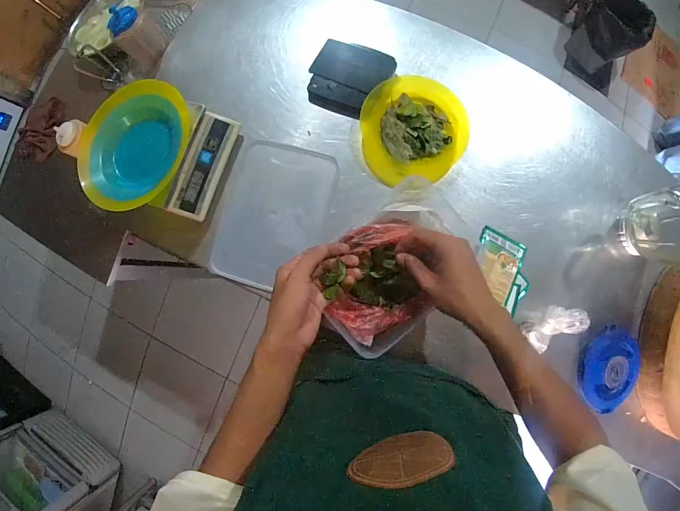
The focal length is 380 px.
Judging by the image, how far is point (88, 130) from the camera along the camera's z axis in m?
0.526

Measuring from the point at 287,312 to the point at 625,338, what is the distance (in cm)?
61.6

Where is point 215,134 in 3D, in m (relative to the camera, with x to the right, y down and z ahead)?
(-0.201, -0.201, 0.572)

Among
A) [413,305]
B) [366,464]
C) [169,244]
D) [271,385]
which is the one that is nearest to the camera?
[366,464]

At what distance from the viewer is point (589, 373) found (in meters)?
0.534

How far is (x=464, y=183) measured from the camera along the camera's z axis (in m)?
0.583

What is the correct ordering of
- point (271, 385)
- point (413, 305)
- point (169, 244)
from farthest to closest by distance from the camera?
point (169, 244)
point (413, 305)
point (271, 385)

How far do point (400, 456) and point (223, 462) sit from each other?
0.243 m

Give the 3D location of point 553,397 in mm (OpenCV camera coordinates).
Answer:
(245, 154, 356)

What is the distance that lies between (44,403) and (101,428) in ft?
1.362

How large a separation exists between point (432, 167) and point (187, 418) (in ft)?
4.899

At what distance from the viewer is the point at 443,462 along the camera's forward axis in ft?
0.805

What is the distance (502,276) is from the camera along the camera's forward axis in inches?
22.30

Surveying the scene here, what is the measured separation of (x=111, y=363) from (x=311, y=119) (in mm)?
1546

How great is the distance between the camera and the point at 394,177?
1.929ft

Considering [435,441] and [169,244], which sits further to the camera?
[169,244]

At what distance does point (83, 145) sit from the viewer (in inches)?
20.63

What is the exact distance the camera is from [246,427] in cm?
39.3

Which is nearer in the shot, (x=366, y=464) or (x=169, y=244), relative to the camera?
(x=366, y=464)

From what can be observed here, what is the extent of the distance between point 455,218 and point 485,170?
0.102 metres

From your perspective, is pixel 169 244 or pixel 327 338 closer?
pixel 327 338

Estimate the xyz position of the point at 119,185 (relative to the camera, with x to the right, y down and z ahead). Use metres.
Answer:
(-0.341, -0.118, 0.512)

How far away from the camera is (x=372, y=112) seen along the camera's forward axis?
587 mm
